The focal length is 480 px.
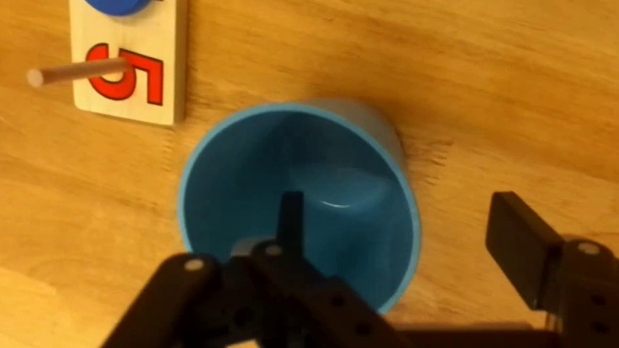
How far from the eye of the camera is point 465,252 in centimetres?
23.0

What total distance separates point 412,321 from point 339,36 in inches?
5.76

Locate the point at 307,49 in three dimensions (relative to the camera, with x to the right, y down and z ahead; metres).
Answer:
(-0.001, -0.057, 0.219)

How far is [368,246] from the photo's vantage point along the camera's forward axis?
20.7cm

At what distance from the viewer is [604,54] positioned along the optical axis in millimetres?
190

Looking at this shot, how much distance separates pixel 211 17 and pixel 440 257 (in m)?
0.16

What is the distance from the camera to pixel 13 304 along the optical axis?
315 mm

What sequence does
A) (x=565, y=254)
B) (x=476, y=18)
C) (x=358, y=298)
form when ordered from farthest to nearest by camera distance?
1. (x=476, y=18)
2. (x=565, y=254)
3. (x=358, y=298)

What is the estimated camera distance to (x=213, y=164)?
172mm

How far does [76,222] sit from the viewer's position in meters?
0.28

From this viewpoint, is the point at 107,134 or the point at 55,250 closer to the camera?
the point at 107,134

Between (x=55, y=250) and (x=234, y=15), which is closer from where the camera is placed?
(x=234, y=15)

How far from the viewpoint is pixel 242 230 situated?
0.645ft

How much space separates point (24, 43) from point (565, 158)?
0.27 m

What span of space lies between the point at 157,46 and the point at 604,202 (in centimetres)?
21.1

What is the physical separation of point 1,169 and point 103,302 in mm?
98

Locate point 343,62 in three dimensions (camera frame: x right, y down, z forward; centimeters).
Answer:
(1.5, -5.0, 21.7)

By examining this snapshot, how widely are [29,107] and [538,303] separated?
26.4 centimetres

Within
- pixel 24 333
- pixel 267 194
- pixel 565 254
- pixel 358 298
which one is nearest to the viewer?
pixel 358 298

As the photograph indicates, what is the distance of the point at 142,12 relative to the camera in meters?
0.22

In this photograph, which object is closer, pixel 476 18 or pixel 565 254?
pixel 565 254

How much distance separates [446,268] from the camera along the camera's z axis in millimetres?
235

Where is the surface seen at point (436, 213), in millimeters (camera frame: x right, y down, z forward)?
(60, 19, 228)
